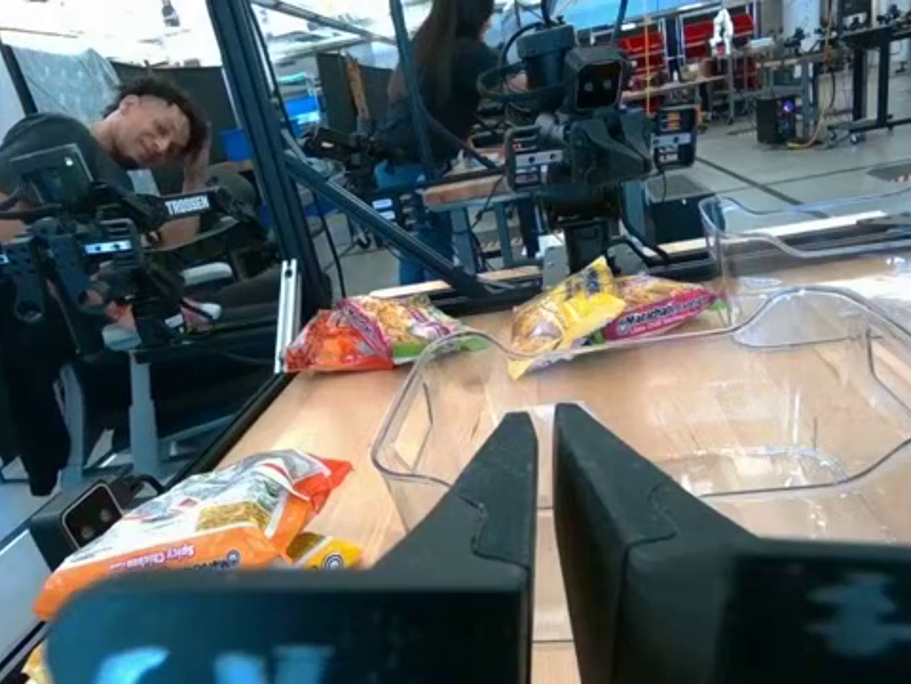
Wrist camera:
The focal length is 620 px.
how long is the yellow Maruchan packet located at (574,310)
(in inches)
4.3 inches
